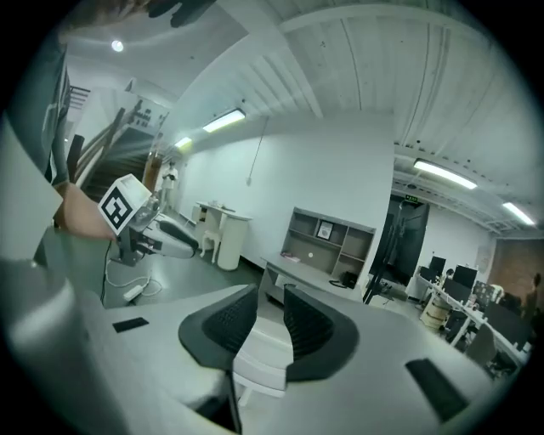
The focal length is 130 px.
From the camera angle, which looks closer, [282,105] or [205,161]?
[282,105]

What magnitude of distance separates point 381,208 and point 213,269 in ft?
6.830

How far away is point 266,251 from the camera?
1.782 metres

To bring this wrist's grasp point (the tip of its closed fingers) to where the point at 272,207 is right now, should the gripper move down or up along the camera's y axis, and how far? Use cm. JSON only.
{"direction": "up", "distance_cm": 21.6}

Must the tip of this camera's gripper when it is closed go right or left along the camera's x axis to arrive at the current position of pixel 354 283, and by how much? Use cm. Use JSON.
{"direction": "right", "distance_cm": 80.4}

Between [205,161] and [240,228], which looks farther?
[205,161]

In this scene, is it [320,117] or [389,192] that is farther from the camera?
[320,117]

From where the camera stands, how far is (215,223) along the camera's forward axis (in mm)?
1808

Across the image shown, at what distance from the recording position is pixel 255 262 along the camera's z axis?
6.111 ft

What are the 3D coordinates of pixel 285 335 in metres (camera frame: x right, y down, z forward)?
(0.137, 1.159, 1.013)

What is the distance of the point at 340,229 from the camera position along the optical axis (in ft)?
4.240

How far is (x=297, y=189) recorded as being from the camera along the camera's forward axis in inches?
64.29

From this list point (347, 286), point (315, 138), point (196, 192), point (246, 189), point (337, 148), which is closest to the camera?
point (347, 286)

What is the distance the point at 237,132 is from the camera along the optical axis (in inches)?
99.48

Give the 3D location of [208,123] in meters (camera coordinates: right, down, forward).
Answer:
(-1.214, -1.852, 1.992)

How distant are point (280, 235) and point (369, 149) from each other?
1.559m

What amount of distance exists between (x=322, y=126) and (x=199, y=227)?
240.0 centimetres

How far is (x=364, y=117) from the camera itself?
1.213m

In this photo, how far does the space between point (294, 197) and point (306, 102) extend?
1504mm

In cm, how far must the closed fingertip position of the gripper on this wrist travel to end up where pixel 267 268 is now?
128.5

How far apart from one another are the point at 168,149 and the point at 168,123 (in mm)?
1855

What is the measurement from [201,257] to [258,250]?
846 mm

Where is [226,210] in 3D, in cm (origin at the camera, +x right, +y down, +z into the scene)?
(-66.1, -13.0, 182.0)

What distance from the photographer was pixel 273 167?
6.181 feet

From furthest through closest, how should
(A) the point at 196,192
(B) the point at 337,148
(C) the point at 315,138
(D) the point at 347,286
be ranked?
(A) the point at 196,192 > (C) the point at 315,138 > (B) the point at 337,148 > (D) the point at 347,286

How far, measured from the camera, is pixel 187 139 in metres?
2.905

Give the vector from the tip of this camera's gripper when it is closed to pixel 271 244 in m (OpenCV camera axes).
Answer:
(0.009, 0.297, 1.645)
